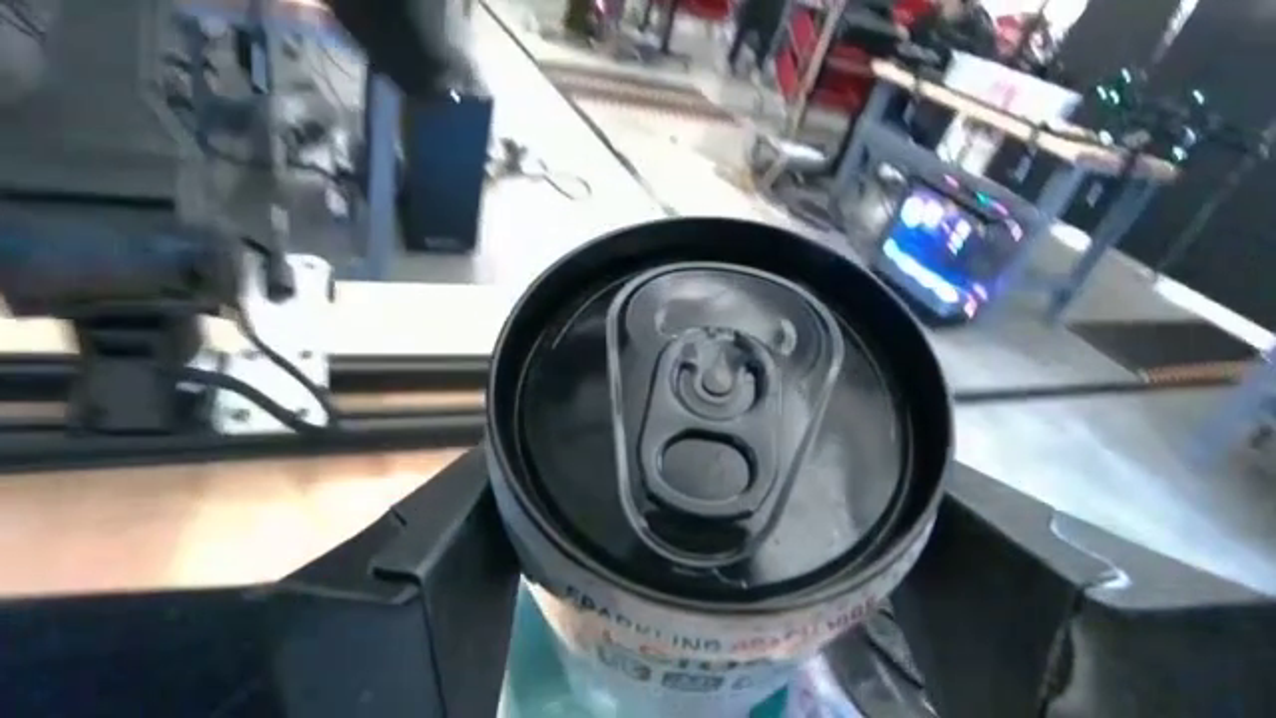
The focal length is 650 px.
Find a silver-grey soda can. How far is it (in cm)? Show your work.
Position in the image: (716, 447)
Endpoints: (631, 228), (809, 657)
Apparent size = √((809 − 631)² + (657 − 228)²) = 464 px
Actual size ≈ 6.1 cm
Depth = focal length × actual size / apparent size = 650 × 6.1 / 464 = 8.5 cm
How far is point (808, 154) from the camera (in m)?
3.834
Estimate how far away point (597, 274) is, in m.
0.091
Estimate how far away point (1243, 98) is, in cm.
316.3
